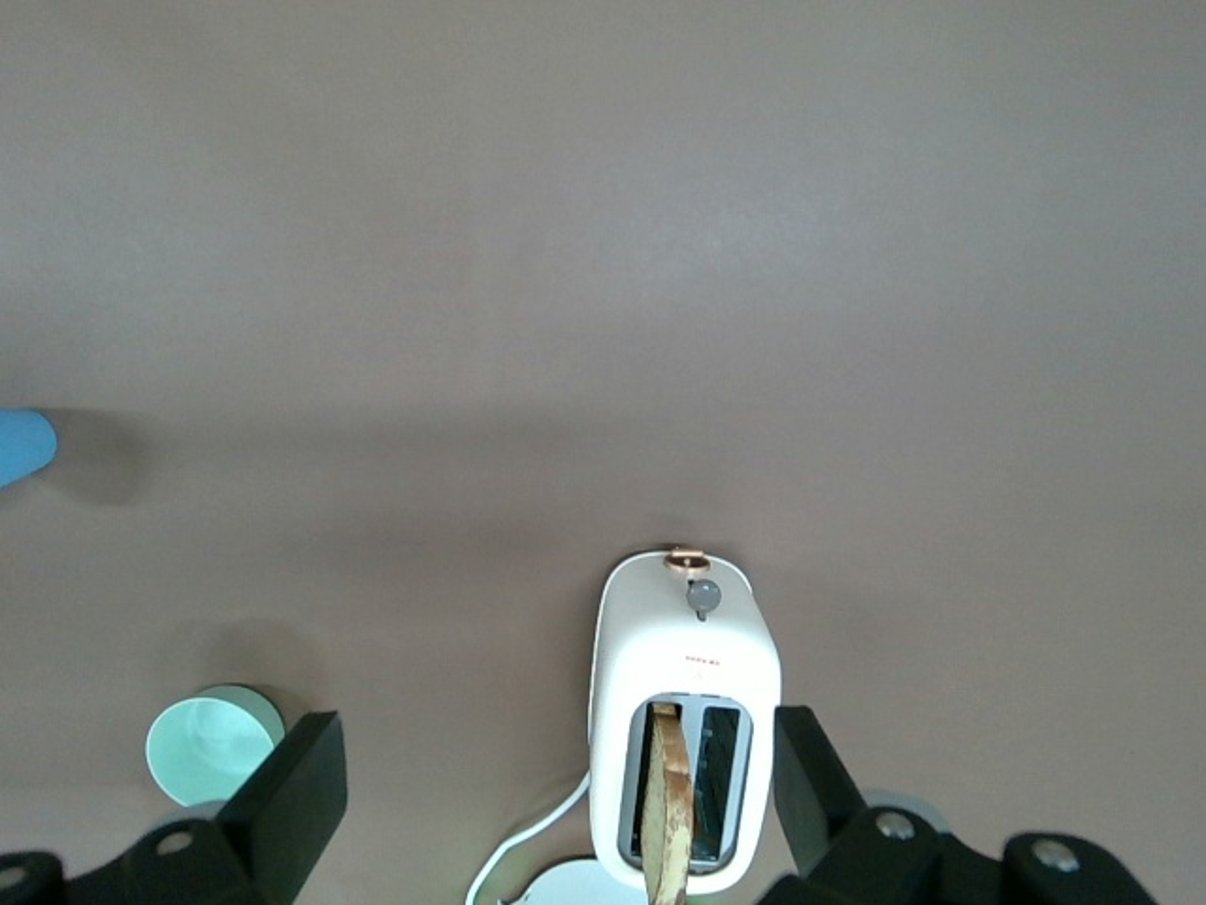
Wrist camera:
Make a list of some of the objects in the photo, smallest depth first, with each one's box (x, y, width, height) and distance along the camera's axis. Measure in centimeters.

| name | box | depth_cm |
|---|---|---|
| blue cup | [0, 409, 58, 77] | 61.4 |
| mint green cup | [145, 684, 140, 123] | 70.2 |

